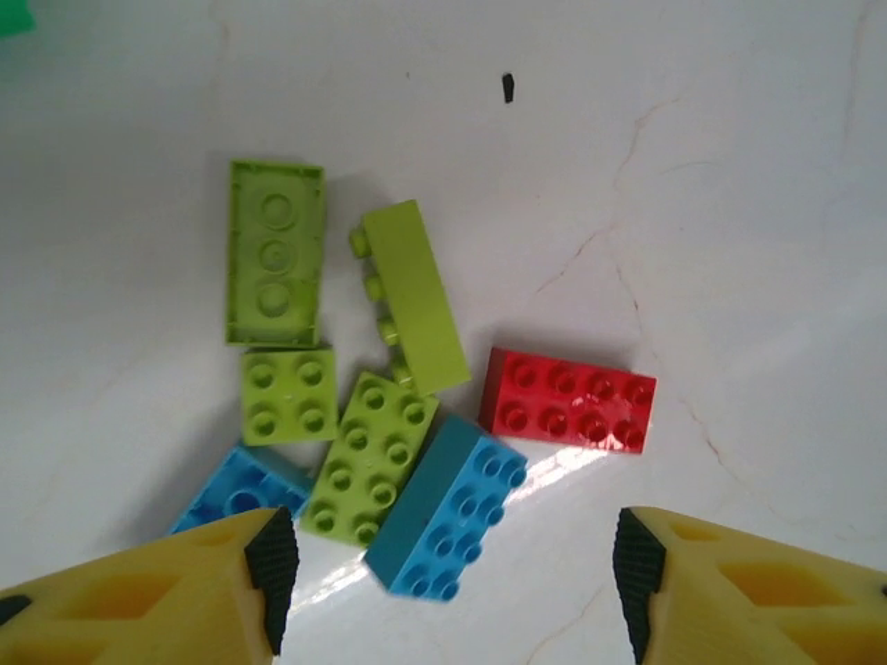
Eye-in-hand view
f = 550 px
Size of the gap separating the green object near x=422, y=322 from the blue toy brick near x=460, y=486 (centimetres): 1.6
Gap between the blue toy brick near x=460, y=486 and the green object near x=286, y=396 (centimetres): 3.2
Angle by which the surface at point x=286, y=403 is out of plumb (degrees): 87
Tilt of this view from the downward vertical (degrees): 12
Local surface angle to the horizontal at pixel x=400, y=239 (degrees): 1
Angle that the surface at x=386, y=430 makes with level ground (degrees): 4
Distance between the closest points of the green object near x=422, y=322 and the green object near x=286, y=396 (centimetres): 1.8
